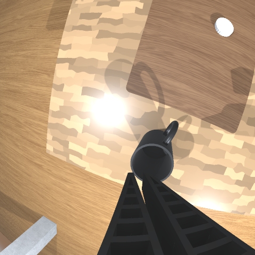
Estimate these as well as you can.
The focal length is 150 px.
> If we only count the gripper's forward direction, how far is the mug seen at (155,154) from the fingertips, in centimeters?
19.0 centimeters.
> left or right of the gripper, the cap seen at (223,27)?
Right.
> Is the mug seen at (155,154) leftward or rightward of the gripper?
Right.
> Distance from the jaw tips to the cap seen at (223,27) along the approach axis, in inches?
5.3 inches.
